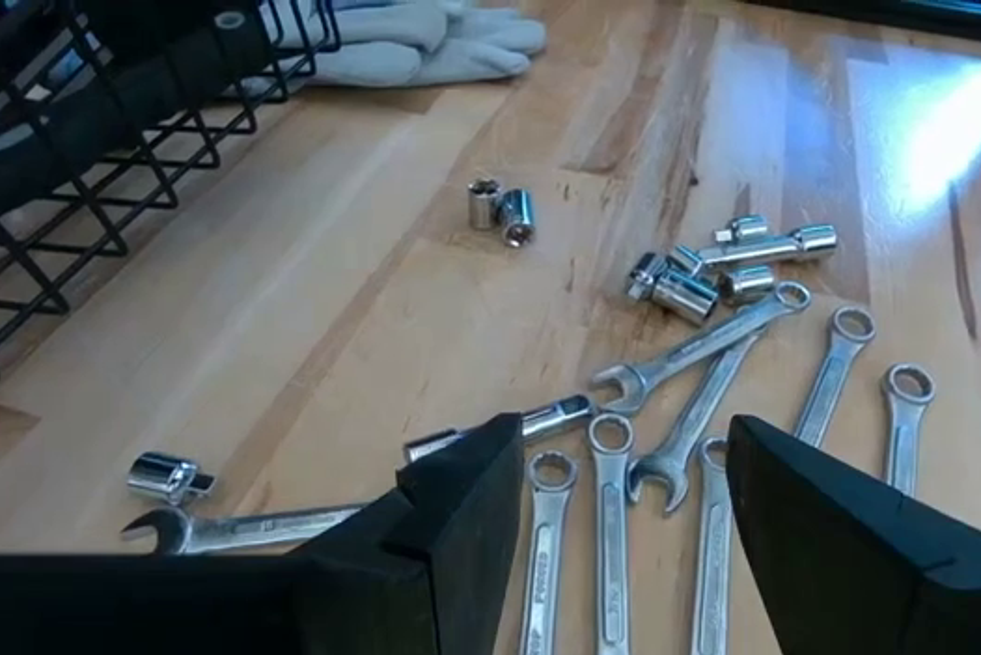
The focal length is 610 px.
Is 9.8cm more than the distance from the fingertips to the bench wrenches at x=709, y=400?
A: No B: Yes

A

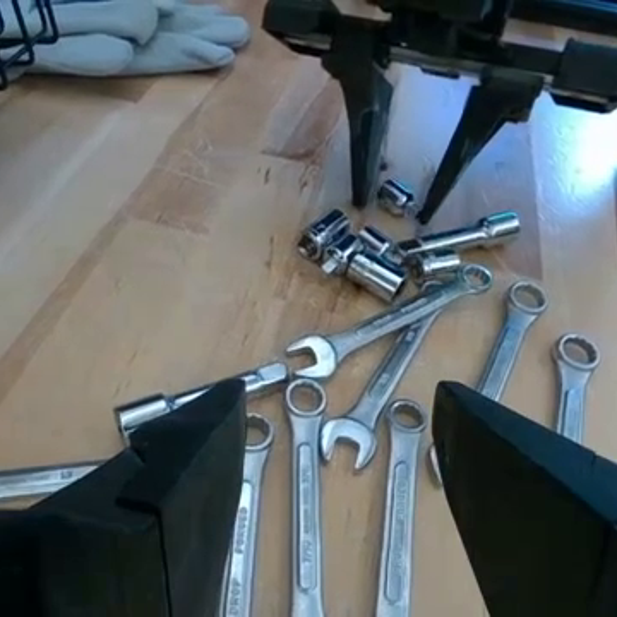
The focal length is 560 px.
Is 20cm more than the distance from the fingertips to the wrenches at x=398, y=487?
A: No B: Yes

B

